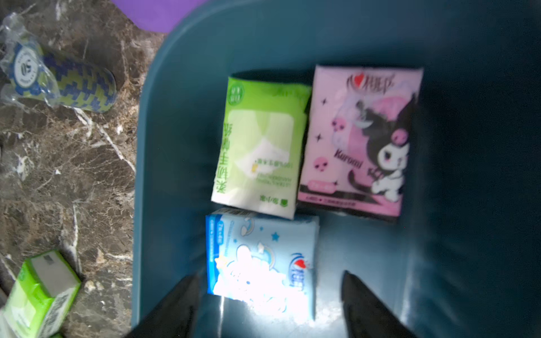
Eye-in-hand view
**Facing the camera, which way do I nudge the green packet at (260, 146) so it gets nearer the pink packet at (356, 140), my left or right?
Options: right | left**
left

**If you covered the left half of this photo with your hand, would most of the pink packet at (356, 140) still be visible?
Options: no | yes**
yes

